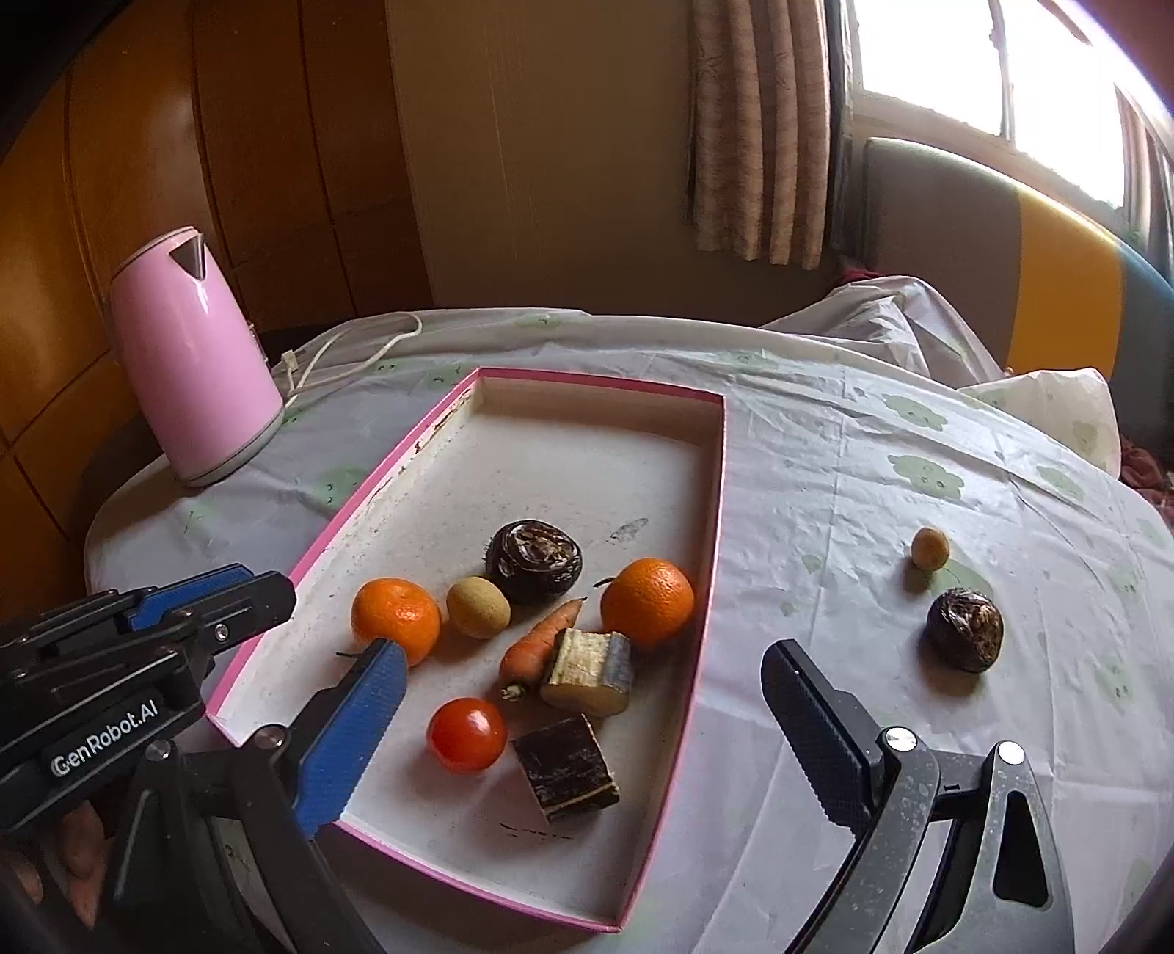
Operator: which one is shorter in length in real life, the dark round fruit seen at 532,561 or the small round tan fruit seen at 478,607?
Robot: small round tan fruit
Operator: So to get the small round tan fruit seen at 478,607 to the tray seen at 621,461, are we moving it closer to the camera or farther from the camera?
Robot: farther
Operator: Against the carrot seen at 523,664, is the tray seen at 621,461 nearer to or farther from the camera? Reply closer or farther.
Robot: farther
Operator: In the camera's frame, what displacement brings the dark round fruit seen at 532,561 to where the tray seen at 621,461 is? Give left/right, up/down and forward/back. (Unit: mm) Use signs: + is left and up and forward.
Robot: (-46, +53, +85)
